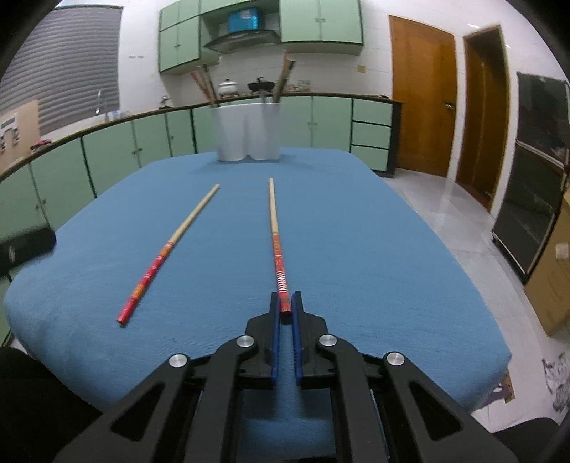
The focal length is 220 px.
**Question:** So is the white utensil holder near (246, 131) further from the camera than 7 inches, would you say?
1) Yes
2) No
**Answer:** 1

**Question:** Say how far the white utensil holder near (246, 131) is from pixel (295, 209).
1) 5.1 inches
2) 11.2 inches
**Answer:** 2

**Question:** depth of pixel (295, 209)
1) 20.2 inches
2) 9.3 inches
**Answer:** 2

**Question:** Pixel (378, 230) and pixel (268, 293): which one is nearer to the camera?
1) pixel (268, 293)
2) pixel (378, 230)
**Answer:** 1

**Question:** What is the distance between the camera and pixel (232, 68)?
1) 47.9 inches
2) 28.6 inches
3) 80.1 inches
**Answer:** 3

